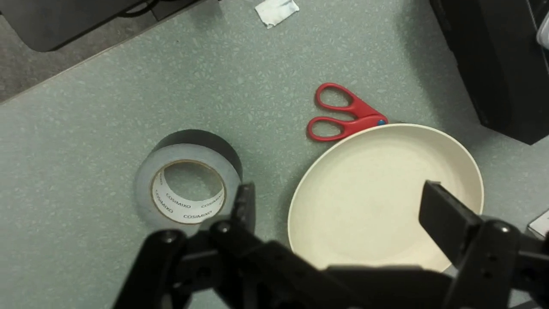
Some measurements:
If I'm looking through this camera, how far away is the cream plate at (381, 184)? Tell me briefly.
16.2 inches or so.
Where along the depth axis is pixel (340, 134), counting from the camera? Tell me briefly.
About 15.1 inches.
In terms of distance to the camera, which is greater: pixel (464, 235) or pixel (55, 202)? Answer in a sentence.
The farther one is pixel (55, 202).
If you measured straight from the cream plate at (381, 184) to pixel (363, 202) with a ruler, what would you get? Answer in a sentence.
I'd say 1.3 inches.
